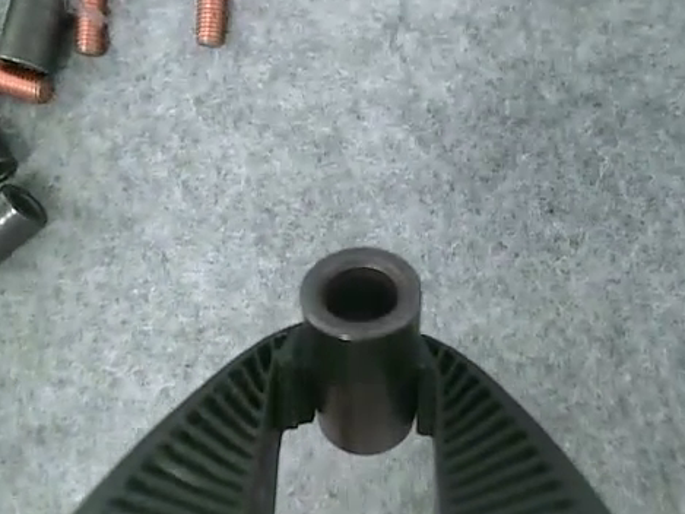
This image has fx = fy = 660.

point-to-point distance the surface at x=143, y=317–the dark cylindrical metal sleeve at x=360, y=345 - 156 mm
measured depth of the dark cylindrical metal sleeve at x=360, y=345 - 98 mm
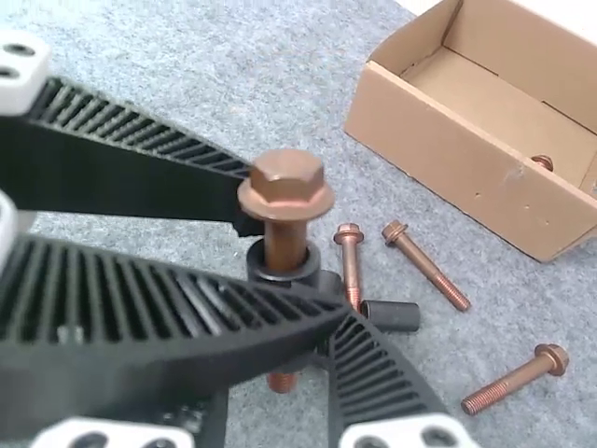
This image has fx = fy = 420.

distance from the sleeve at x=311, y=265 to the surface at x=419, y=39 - 343 mm
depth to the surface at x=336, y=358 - 98 mm
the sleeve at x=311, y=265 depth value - 100 mm
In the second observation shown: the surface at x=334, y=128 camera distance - 356 mm
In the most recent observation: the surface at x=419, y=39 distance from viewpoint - 378 mm
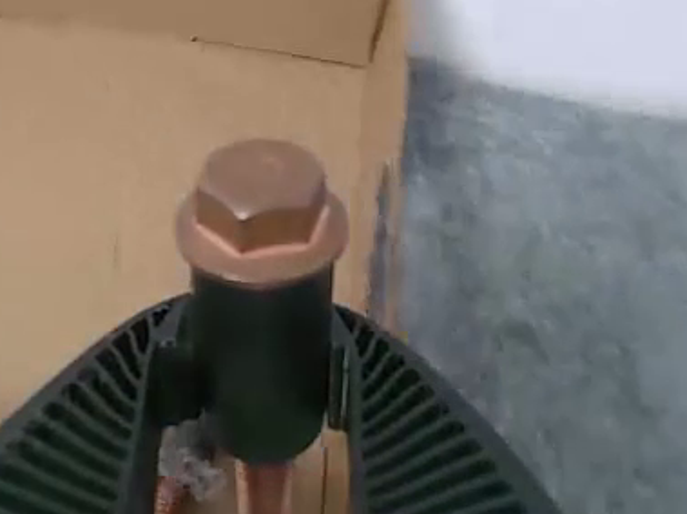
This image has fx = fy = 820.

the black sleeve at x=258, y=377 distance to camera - 103 mm
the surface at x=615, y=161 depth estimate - 309 mm
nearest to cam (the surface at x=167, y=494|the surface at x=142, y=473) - The surface at x=142, y=473
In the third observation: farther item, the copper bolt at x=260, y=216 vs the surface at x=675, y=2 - The surface at x=675, y=2
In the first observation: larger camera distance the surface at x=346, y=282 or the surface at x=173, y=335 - The surface at x=173, y=335
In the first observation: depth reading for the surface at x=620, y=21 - 211 mm
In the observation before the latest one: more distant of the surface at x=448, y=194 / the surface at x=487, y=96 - The surface at x=487, y=96
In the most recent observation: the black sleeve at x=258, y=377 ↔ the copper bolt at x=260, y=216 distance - 24 mm
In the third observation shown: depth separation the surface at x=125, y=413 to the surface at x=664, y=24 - 180 mm
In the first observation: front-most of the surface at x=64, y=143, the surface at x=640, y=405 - The surface at x=640, y=405
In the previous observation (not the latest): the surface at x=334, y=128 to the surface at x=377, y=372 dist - 287 mm
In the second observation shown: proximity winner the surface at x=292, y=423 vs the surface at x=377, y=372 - The surface at x=377, y=372
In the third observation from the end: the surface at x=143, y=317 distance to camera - 236 mm
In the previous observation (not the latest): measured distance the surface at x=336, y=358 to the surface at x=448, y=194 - 256 mm
